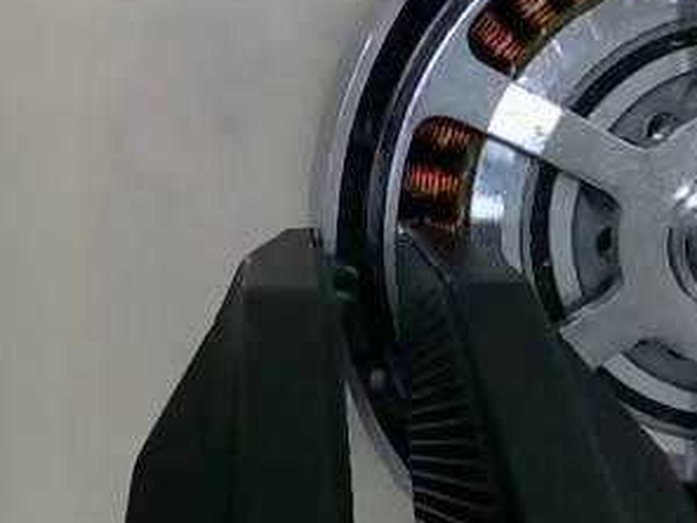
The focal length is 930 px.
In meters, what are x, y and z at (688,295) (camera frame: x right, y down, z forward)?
(0.036, 0.003, 0.103)

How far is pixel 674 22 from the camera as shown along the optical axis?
0.340 ft

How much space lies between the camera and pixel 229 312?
0.080 m

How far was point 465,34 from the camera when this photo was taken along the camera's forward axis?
0.102 metres

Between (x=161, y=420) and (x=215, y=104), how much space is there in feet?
0.210

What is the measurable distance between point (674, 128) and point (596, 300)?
0.067 feet

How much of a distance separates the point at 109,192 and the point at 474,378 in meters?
0.070

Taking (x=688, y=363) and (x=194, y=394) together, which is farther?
(x=688, y=363)

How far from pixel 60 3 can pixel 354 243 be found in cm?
5.4

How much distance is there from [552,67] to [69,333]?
0.234ft

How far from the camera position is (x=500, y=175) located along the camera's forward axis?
10.5 cm

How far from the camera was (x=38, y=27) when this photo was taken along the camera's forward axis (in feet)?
0.400

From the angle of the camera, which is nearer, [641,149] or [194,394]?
[194,394]

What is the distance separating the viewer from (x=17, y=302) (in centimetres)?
12.4

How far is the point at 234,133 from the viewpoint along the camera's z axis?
4.98 inches

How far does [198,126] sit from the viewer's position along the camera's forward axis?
12.6 cm

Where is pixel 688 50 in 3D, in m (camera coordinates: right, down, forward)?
(0.037, -0.023, 0.104)

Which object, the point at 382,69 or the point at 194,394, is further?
the point at 382,69

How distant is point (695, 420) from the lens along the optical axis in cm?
10.7

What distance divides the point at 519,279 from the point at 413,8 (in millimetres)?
40

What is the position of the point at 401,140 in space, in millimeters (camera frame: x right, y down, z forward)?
(6, -13, 103)
